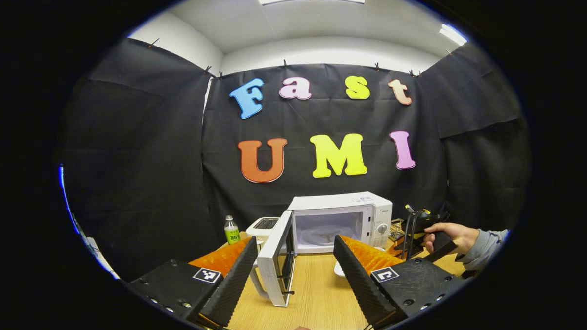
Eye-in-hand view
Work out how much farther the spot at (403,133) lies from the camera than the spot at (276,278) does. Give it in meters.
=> about 0.655 metres
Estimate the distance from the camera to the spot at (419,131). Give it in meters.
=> about 0.857 metres
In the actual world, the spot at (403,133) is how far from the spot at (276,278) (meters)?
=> about 1.118 metres
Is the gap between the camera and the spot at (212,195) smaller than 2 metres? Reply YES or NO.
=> YES
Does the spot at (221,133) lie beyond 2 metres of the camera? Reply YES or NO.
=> NO
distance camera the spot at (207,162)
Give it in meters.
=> about 0.941 metres
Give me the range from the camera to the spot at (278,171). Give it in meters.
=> about 0.928 metres
